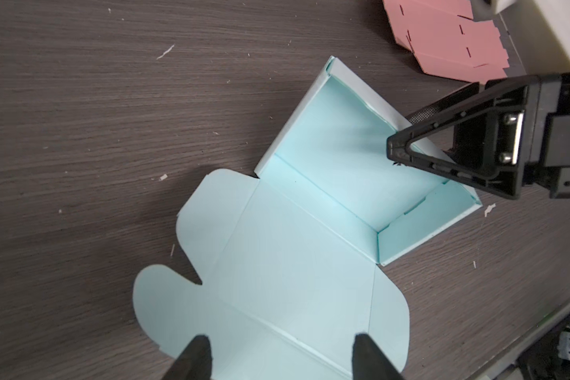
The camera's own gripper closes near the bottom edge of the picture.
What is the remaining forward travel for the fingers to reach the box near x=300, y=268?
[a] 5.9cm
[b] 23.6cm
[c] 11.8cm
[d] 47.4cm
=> c
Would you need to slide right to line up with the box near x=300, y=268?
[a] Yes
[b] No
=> a
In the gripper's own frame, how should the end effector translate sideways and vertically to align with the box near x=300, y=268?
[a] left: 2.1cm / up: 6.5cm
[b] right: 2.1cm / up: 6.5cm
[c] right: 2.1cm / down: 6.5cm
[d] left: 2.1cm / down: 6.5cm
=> c
